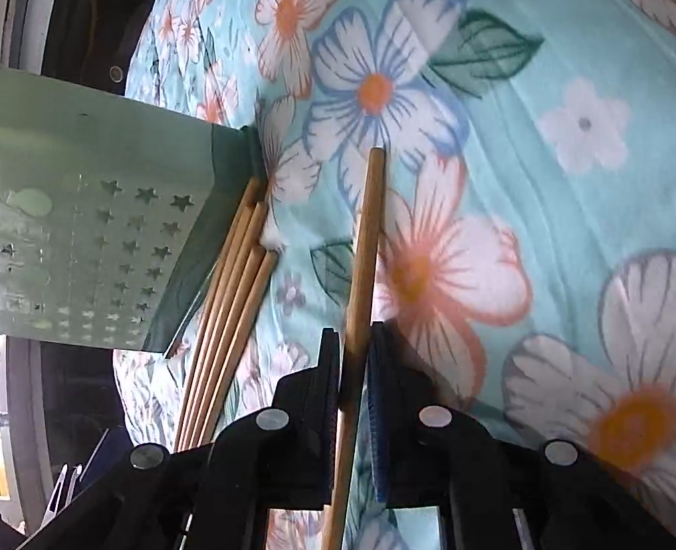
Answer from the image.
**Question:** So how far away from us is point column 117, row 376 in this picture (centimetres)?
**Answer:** 41.3 centimetres.

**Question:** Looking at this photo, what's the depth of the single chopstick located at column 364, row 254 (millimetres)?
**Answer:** It's about 111 millimetres away.

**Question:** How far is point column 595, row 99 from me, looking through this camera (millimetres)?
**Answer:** Depth: 61 millimetres.

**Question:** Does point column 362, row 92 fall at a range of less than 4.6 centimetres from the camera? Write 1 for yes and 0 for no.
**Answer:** 0

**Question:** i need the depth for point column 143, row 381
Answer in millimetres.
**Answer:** Around 334 millimetres.

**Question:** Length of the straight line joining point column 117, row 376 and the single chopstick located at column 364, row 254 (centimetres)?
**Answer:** Roughly 41.8 centimetres.

